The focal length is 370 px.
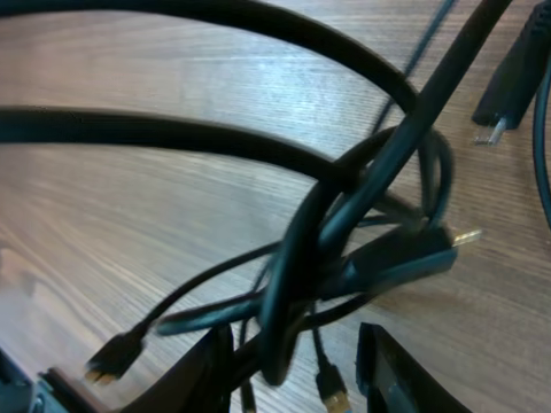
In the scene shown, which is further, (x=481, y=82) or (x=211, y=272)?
(x=211, y=272)

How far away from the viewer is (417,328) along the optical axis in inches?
9.55

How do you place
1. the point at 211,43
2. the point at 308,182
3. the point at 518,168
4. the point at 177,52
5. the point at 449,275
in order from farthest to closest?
1. the point at 177,52
2. the point at 211,43
3. the point at 308,182
4. the point at 449,275
5. the point at 518,168

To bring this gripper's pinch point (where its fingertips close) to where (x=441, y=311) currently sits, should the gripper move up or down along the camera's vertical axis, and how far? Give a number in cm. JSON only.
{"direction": "down", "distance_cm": 3.3}

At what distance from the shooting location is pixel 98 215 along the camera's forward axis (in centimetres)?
46.5

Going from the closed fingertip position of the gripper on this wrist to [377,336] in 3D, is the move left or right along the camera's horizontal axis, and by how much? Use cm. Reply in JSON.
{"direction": "right", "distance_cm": 1.7}

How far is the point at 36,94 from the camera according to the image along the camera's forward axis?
540mm

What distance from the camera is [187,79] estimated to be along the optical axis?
35.7cm

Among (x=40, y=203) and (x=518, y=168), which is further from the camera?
(x=40, y=203)

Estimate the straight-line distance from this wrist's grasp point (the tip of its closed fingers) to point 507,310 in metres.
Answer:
0.177

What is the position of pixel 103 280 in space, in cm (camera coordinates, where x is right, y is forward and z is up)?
(-20.8, 46.8, -9.0)

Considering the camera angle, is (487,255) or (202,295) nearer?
(487,255)

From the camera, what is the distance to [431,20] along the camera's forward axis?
22.5cm

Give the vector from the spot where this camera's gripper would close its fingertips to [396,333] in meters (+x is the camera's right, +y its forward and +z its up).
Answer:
(0.078, 0.157, -0.053)

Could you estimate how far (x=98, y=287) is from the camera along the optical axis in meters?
0.476

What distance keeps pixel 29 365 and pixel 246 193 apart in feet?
1.771

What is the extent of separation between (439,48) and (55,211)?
51.5 cm

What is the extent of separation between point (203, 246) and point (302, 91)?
0.171 meters

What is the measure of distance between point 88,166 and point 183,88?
187 millimetres

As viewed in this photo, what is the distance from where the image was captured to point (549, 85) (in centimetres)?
18.6

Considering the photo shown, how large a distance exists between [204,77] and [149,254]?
195mm

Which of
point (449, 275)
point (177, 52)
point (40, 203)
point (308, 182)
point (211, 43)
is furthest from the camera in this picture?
point (40, 203)

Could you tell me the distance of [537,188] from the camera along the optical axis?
197mm

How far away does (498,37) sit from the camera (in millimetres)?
203

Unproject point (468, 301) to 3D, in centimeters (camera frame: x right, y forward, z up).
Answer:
(12.0, 22.2, -5.9)

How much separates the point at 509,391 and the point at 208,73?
33.2 cm

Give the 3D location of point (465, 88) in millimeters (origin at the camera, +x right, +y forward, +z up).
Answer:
(115, 216, 71)
